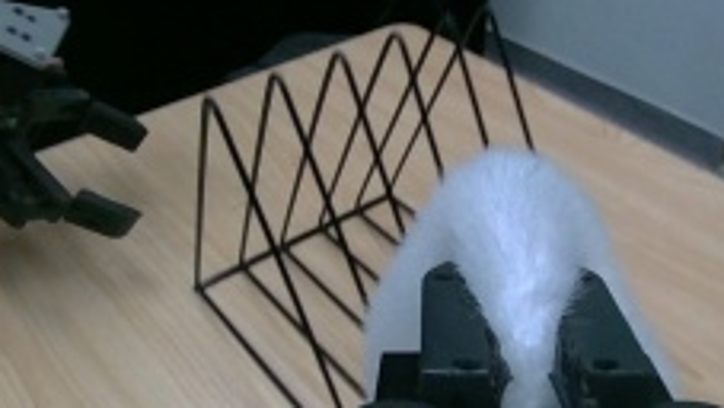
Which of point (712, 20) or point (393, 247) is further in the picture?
point (712, 20)

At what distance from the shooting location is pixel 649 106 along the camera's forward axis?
5.280 ft

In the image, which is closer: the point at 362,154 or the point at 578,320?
the point at 578,320

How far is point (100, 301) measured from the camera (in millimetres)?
458

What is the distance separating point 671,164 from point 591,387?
0.520m

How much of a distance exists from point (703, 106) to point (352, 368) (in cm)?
137.8

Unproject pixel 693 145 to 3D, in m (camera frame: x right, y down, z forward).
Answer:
(0.760, -0.138, 1.524)

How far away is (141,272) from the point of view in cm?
47.8

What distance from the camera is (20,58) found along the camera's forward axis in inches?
16.95

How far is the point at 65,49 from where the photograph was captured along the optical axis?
1493 millimetres

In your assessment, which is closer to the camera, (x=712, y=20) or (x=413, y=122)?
(x=413, y=122)

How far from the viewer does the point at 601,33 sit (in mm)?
1633

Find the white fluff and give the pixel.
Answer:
[524,256]

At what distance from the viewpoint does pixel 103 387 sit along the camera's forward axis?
0.401m

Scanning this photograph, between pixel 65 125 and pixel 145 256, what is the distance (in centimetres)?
10.0

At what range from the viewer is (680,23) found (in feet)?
4.784

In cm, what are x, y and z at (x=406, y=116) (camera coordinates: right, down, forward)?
(4.1, -7.6, 61.8)

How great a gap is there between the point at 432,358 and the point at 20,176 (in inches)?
15.94

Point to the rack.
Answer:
[330, 189]
